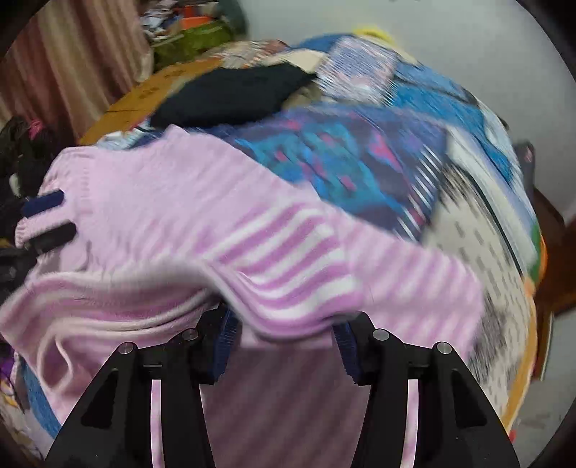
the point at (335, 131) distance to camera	18.6 centimetres
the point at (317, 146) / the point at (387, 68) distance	44.9 centimetres
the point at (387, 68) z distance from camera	37.8 centimetres
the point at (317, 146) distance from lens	18.3 centimetres
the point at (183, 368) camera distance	5.8 centimetres
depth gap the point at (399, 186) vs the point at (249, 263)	4.1 centimetres
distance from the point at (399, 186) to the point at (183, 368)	18.0 centimetres
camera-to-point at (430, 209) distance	14.7 centimetres
